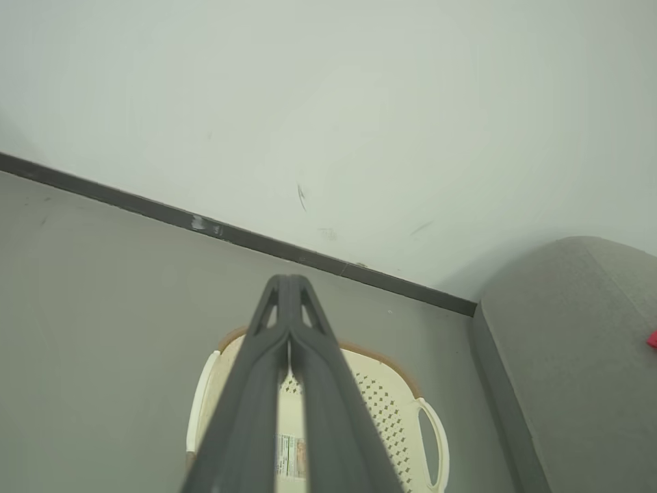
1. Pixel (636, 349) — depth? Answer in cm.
45.9 centimeters
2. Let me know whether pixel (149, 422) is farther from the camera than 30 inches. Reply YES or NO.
NO
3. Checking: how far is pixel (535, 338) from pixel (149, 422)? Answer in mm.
621 millimeters
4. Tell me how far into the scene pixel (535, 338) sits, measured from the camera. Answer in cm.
59.5 centimeters
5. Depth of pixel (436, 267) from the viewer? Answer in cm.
78.9 centimeters
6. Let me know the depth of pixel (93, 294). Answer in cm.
53.9 centimeters
